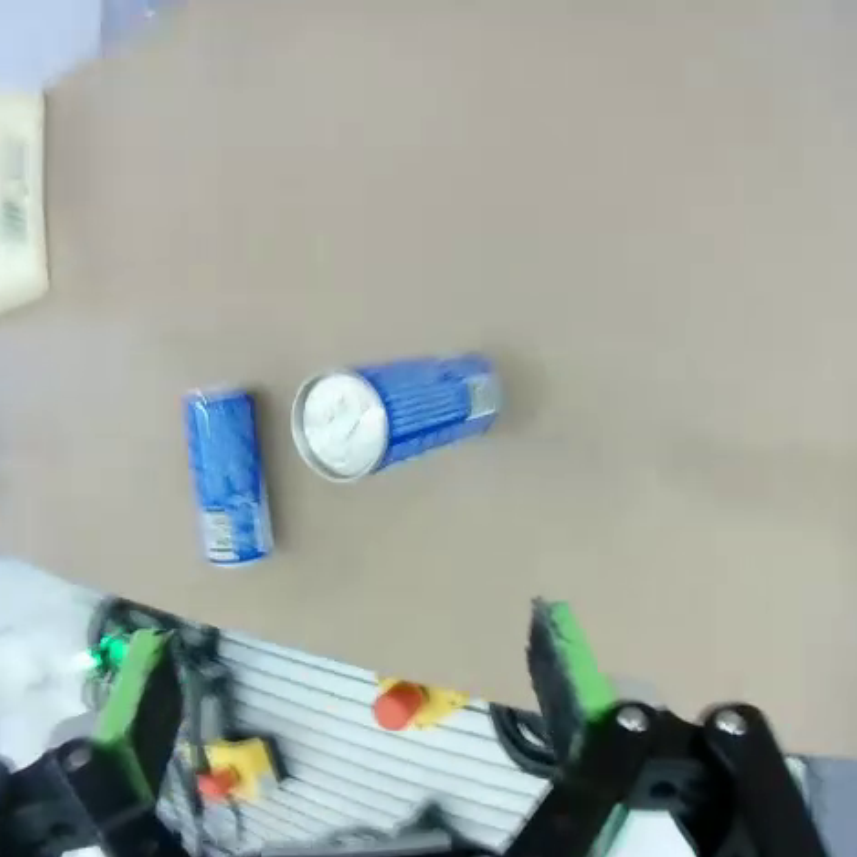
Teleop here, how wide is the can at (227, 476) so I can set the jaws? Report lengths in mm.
I'd say 54 millimeters.

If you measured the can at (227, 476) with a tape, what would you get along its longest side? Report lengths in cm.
Approximately 12.8 centimeters.

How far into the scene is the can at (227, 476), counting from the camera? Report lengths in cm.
Roughly 48.3 centimeters.

